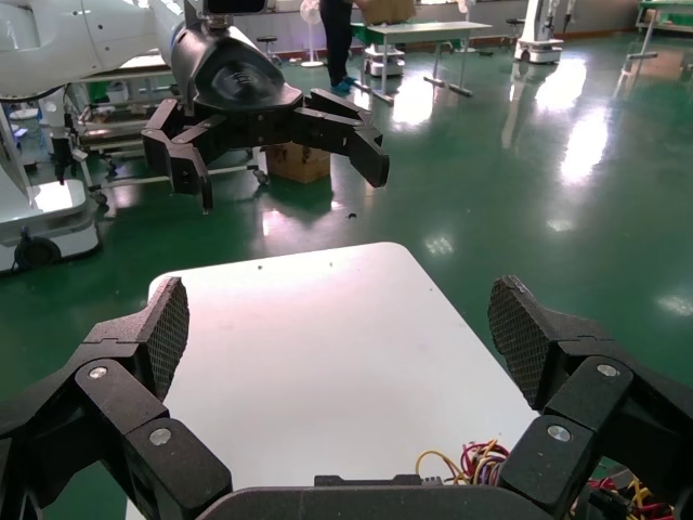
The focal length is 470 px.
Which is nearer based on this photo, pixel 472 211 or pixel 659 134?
pixel 472 211

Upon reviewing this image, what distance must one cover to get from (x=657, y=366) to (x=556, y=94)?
160.41 inches

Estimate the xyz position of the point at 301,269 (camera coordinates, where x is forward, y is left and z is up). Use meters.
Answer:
(1.022, 0.100, -0.020)

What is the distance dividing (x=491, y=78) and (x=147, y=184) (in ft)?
14.46

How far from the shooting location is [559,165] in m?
3.40

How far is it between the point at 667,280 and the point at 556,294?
548 millimetres

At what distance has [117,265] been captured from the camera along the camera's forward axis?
7.417 feet

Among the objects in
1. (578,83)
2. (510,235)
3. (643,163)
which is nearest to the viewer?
(510,235)

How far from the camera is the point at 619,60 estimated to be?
6.72 metres

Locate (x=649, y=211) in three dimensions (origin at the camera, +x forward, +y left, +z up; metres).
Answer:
(2.814, -1.705, 0.273)

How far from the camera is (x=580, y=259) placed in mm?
2375

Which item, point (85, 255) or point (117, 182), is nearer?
point (85, 255)

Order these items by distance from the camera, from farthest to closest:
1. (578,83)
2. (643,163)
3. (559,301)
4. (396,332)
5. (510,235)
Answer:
(578,83), (643,163), (510,235), (559,301), (396,332)

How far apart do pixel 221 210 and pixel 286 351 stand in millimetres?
2119

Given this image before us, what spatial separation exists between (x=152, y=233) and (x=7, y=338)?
3.019 feet

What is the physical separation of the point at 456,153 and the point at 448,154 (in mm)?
56

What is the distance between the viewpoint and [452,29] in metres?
5.16

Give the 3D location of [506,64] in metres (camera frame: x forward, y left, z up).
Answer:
(6.457, -2.097, 2.593)

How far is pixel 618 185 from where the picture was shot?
312.6 cm

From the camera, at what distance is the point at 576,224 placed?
2.66 metres

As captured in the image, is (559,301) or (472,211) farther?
(472,211)

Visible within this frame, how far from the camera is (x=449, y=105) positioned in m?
4.75

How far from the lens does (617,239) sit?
253.3 cm
